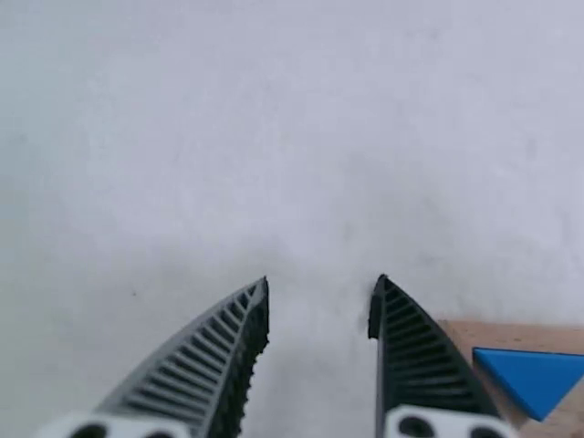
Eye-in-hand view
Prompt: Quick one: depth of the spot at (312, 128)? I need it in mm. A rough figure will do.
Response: 183 millimetres

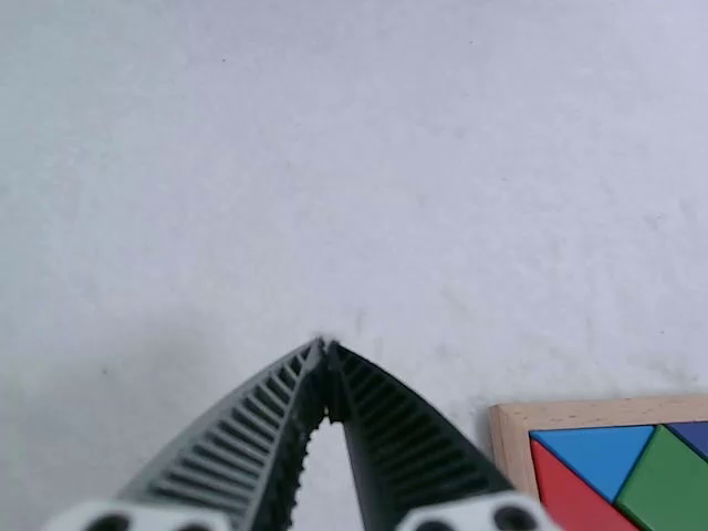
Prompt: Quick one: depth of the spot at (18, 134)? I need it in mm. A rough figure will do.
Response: 206 millimetres

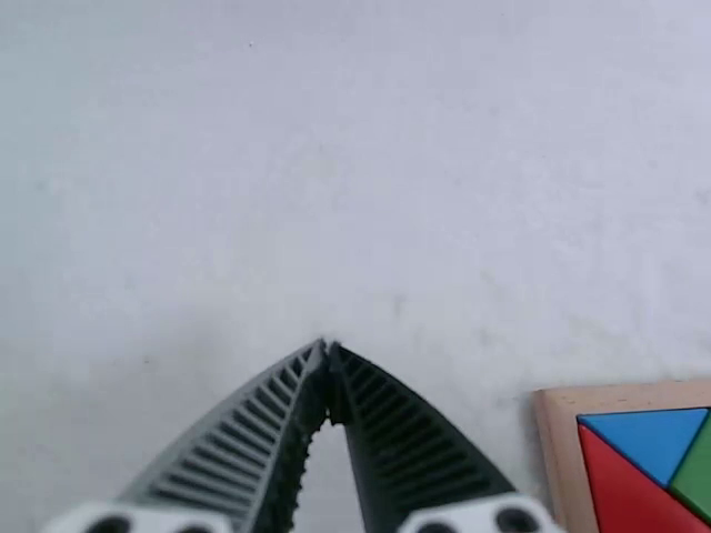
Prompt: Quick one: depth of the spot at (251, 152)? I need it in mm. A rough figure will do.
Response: 209 millimetres

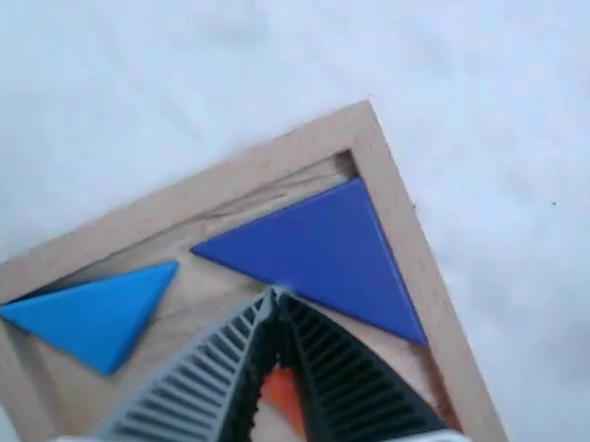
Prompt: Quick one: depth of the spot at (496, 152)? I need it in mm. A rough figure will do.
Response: 122 millimetres

